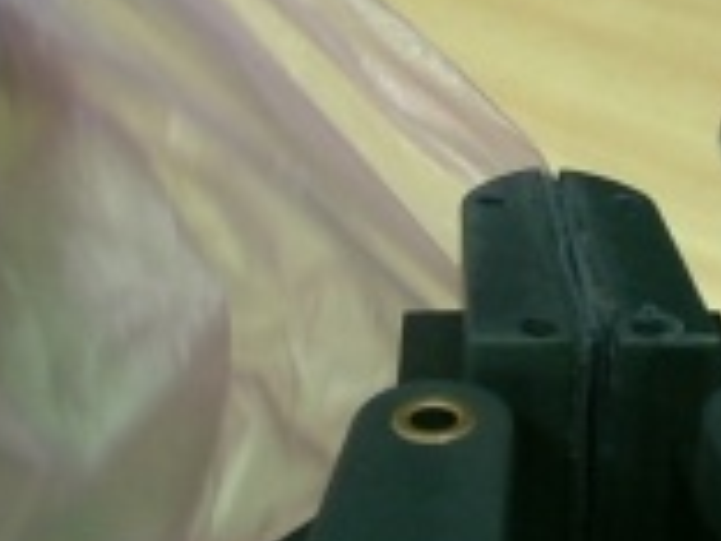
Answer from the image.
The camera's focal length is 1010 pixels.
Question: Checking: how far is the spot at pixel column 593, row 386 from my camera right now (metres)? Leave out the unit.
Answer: 0.080

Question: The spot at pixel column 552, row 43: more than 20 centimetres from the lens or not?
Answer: Yes.

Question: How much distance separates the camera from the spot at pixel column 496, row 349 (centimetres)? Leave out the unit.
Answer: 8.0

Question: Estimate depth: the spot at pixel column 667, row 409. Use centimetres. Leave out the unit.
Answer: 7.8

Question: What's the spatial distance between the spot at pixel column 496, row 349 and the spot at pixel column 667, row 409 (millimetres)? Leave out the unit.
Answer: 14

